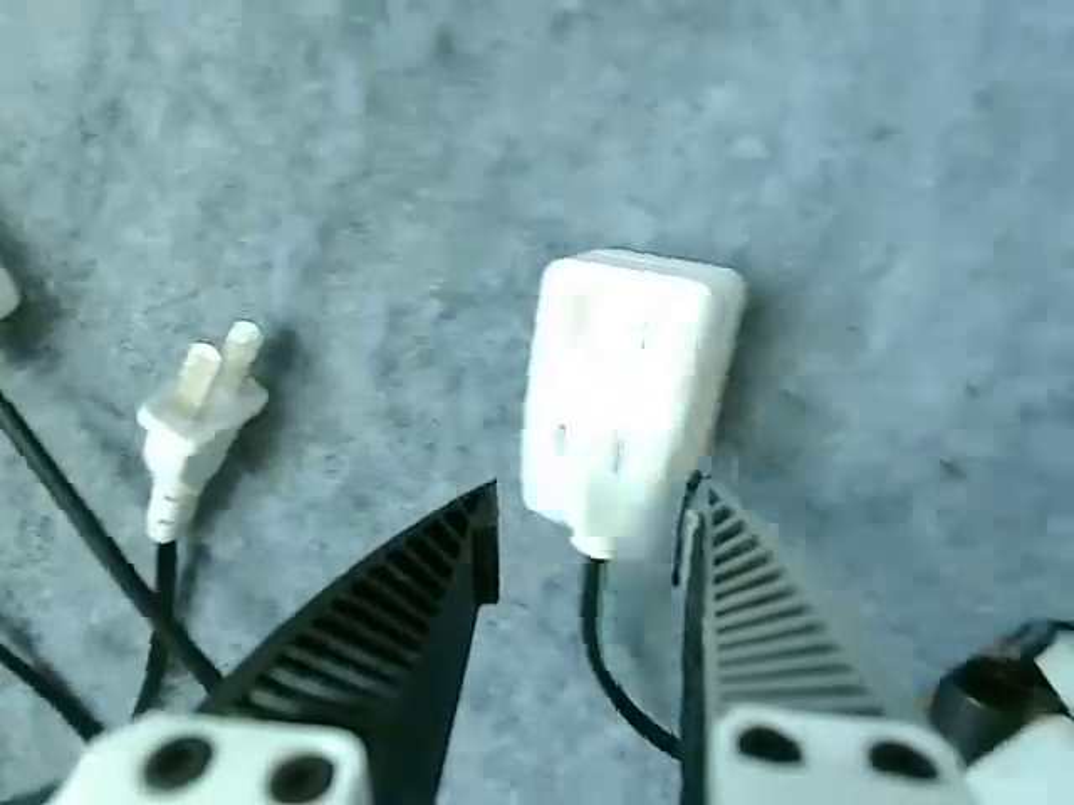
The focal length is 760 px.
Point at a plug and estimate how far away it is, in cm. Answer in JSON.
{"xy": [192, 420], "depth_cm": 14.4}
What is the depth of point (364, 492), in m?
0.167
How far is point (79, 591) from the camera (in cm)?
18.6
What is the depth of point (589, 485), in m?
0.140
